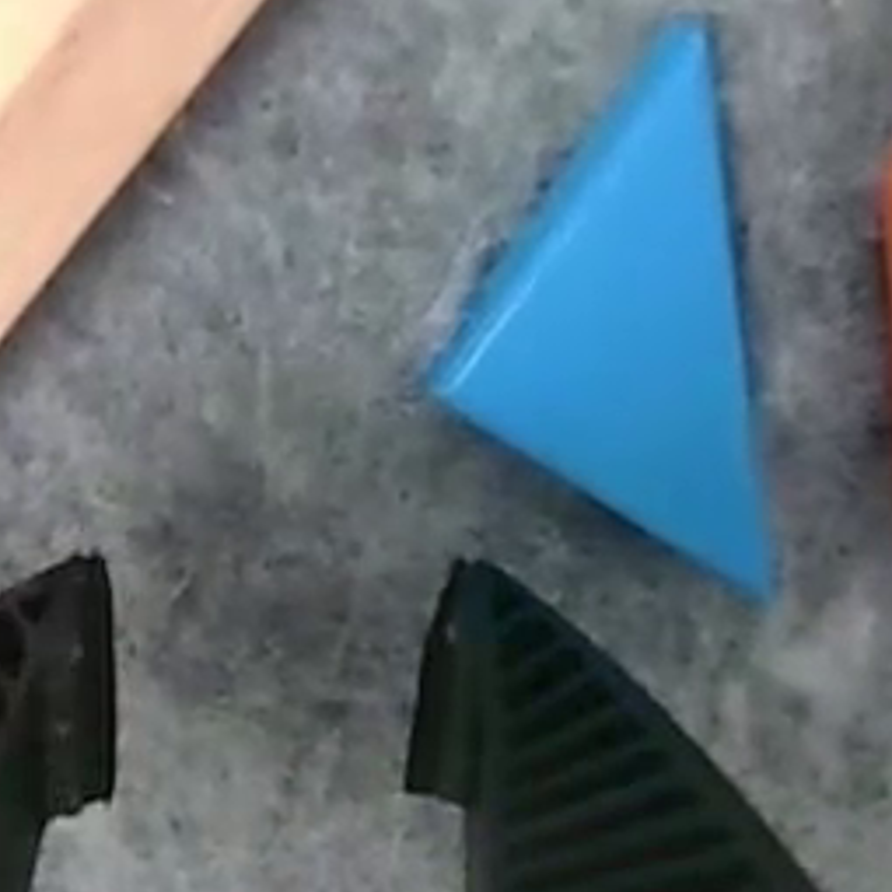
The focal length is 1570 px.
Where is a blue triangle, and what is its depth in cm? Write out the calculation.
Position in the image: (596, 355)
Endpoints: (458, 339), (739, 306)
Size in pixels = sqrt((739 - 458)^2 + (339 - 306)^2) = 283 px
Actual size: about 2.2 cm
Distance from the camera = focal length * actual size / size in pixels = 1570 * 2.2 / 283 = 12.2 cm
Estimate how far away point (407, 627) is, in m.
0.136
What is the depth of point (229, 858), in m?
0.141
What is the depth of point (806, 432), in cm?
13.3
